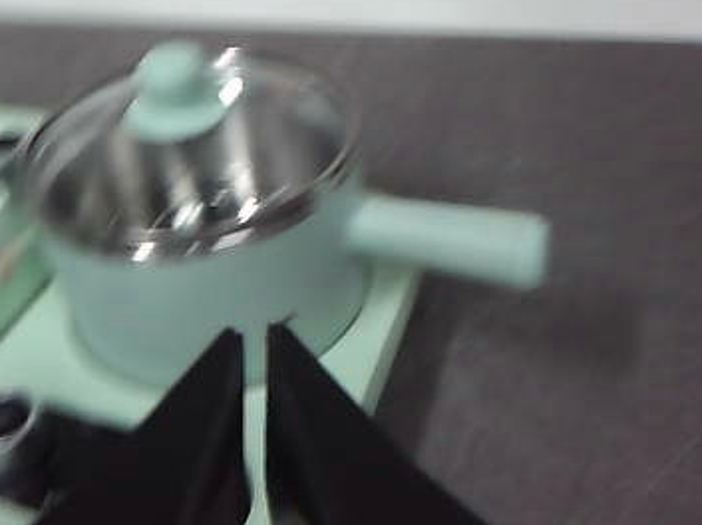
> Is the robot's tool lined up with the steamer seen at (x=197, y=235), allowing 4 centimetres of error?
No
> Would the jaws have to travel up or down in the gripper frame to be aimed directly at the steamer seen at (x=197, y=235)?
Down
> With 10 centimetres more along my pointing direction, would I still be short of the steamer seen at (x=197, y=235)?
Yes
